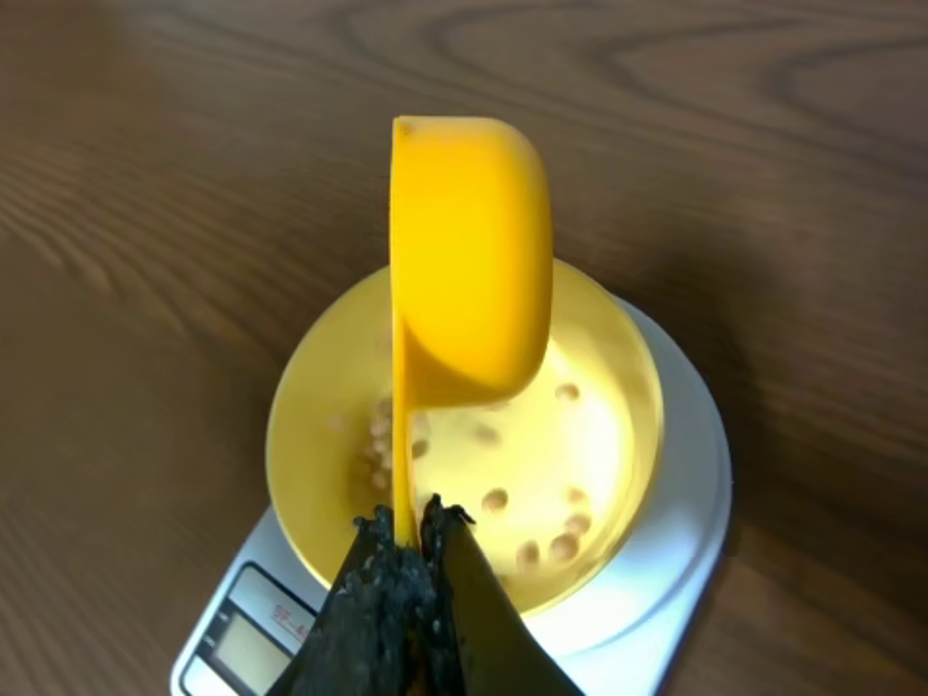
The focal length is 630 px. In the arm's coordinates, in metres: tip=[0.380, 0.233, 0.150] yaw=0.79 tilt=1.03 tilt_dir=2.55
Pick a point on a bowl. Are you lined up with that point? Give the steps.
Bowl: pixel (544, 461)
Where the gripper would land if it went straight down: (528, 670)
Gap right in the picture ≈ 0.017 m
Gap up in the picture ≈ 0.058 m
Picture right, in the arm's axes = (cos(yaw), sin(yaw)) = (cos(0.79), sin(0.79)) = (0.704, 0.710)
Picture up, in the arm's axes = (-sin(yaw), cos(yaw)) = (-0.710, 0.704)
Move = gap right * picture right + gap up * picture up = 0.017 * (0.704, 0.710) + 0.058 * (-0.710, 0.704) = (-0.029, 0.053) m
Target = tip + move = (0.380, 0.233) + (-0.029, 0.053) = (0.351, 0.286) m
Distance to move = sqrt((-0.029)^2 + 0.053^2) = 0.060 m
Lined up (within 0.02 m)? 0.060 >= 0.02, so no
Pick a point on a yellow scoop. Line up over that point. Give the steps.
Yellow scoop: pixel (470, 202)
Where the gripper would land if it went straight down: (528, 670)
Gap right in the picture ≈ 0.019 m, ignoring height (the point only appears left of the landing spot because of the viewpoint)
Gap up in the picture ≈ 0.054 m
Picture right, in the arm's axes = (cos(yaw), sin(yaw)) = (cos(0.79), sin(0.79)) = (0.704, 0.710)
Picture up, in the arm's axes = (-sin(yaw), cos(yaw)) = (-0.710, 0.704)
Move = gap right * picture right + gap up * picture up = 0.019 * (0.704, 0.710) + 0.054 * (-0.710, 0.704) = (-0.025, 0.052) m
Target = tip + move = (0.380, 0.233) + (-0.025, 0.052) = (0.355, 0.285) m
Distance to move = sqrt((-0.025)^2 + 0.052^2) = 0.058 m
Lined up before moving (within 0.02 m)? 0.058 >= 0.02, so no
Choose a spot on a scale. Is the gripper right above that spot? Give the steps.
Scale: pixel (608, 631)
Where the gripper would land if it went straight down: (528, 670)
Gap right in the picture ≈ 0.028 m
Gap up in the picture ≈ 0.007 m
Picture right, in the arm's axes = (cos(yaw), sin(yaw)) = (cos(0.79), sin(0.79)) = (0.704, 0.710)
Picture up, in the arm's axes = (-sin(yaw), cos(yaw)) = (-0.710, 0.704)
Move = gap right * picture right + gap up * picture up = 0.028 * (0.704, 0.710) + 0.007 * (-0.710, 0.704) = (0.015, 0.025) m
Target = tip + move = (0.380, 0.233) + (0.015, 0.025) = (0.395, 0.258) m
Distance to move = sqrt(0.015^2 + 0.025^2) = 0.029 m
Lined up (within 0.02 m)? 0.029 >= 0.02, so no
